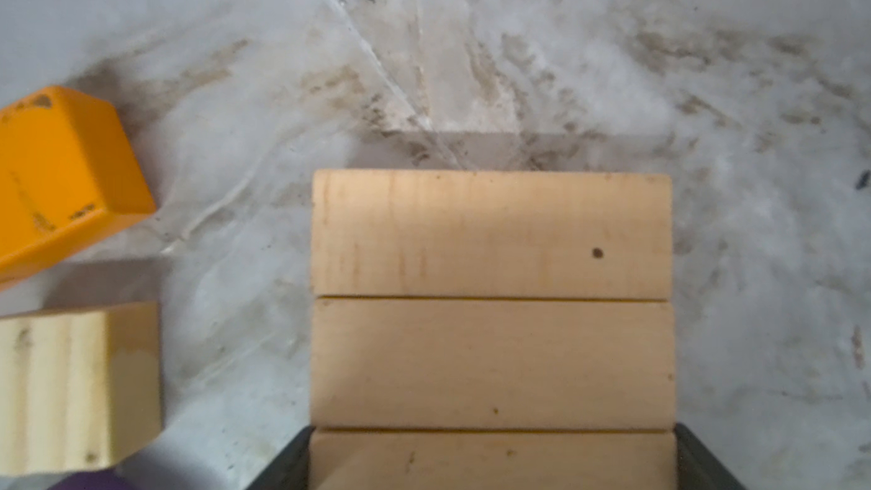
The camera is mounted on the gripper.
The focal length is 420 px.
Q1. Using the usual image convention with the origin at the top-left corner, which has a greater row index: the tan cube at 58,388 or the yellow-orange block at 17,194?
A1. The tan cube.

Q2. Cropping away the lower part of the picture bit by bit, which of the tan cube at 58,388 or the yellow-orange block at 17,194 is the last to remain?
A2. The yellow-orange block.

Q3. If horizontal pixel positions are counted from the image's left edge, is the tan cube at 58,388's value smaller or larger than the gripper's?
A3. Smaller.

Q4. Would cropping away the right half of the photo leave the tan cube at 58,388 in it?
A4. Yes.

